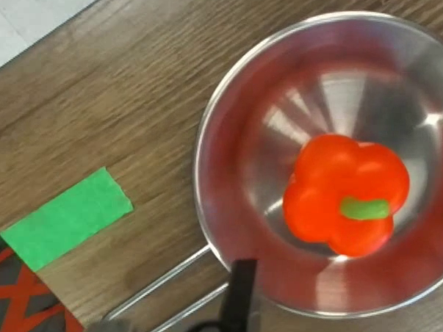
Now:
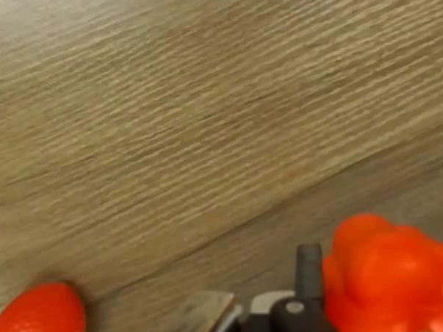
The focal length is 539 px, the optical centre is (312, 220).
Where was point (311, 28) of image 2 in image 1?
out of view
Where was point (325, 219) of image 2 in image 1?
out of view
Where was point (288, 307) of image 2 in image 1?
on the gripper
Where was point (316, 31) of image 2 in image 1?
out of view
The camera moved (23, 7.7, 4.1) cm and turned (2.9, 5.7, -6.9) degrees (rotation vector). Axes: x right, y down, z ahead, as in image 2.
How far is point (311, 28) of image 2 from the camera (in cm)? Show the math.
In image 1: out of view, so can't triangulate
Depth: about 26.1 cm
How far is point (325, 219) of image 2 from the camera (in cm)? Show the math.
In image 1: out of view, so can't triangulate
Depth: about 29.1 cm
